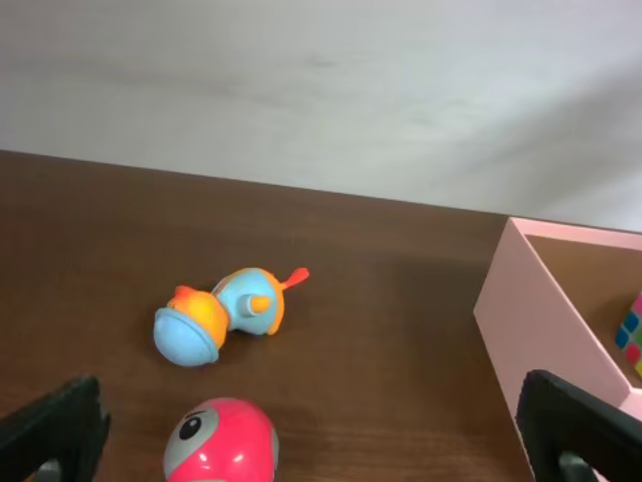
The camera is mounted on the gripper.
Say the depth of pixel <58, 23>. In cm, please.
55 centimeters
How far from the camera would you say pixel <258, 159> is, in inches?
24 inches
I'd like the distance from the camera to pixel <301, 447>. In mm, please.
274 millimeters
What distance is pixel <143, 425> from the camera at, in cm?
27 centimeters
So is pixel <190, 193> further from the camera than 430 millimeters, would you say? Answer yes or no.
Yes
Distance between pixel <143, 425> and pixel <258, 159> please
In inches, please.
16 inches
